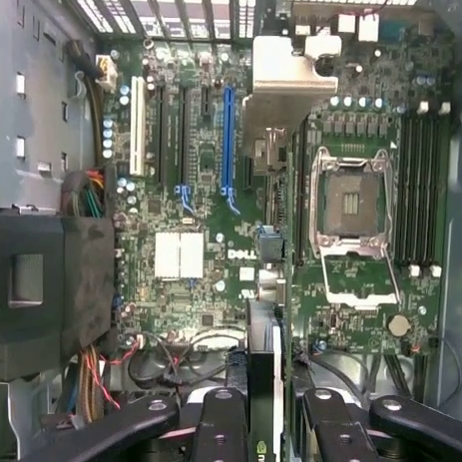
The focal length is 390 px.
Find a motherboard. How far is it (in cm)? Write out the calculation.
Location: (202, 219)
Opposite edges: (118, 177), (444, 189)
Span in the image = √((444 - 118)² + (189 - 177)²) = 326 px
True span ≈ 30.3 cm
Distance from the camera = focal length · true span / span in the image = 390 · 30.3 / 326 = 36.2 cm
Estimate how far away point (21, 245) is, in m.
0.228
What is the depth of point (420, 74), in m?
0.361
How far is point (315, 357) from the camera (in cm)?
37.1
